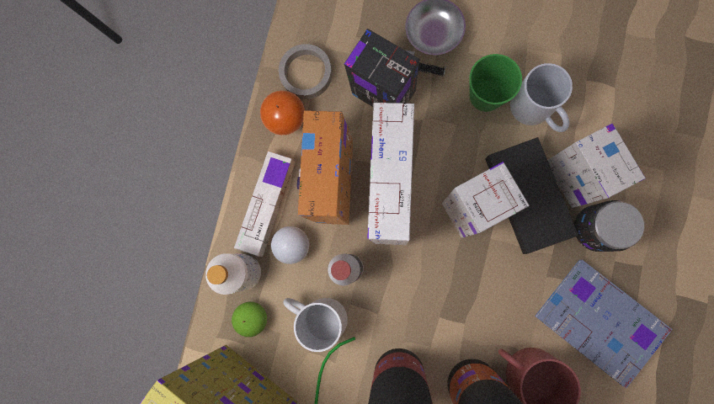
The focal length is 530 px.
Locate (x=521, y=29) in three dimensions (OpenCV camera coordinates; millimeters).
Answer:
(304, -318, 976)

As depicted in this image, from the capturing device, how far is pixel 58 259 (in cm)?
174.5

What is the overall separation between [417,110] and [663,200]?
0.459 m

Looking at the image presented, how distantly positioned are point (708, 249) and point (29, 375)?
1.909m

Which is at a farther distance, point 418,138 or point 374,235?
point 418,138

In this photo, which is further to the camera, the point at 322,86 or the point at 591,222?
the point at 322,86

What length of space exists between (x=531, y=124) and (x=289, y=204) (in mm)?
463

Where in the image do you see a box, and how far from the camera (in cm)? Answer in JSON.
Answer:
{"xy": [595, 167], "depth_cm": 77.9}

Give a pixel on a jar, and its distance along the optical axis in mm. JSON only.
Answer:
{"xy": [610, 226], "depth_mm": 832}

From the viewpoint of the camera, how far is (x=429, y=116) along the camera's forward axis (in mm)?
971

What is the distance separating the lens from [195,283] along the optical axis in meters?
1.703

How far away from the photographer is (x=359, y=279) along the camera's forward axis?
3.117ft

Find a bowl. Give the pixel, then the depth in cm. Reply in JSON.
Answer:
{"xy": [435, 26], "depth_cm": 98.4}

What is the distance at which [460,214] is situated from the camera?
2.677 ft

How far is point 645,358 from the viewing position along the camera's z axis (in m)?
0.888

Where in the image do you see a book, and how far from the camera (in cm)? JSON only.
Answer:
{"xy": [603, 323], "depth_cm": 89.9}

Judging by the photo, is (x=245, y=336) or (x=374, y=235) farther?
(x=245, y=336)

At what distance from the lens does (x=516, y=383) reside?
835 millimetres

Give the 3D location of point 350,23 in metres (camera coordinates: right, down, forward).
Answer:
(-0.012, -0.339, 1.001)

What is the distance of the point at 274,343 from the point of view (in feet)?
3.115

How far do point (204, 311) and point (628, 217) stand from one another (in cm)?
74.0
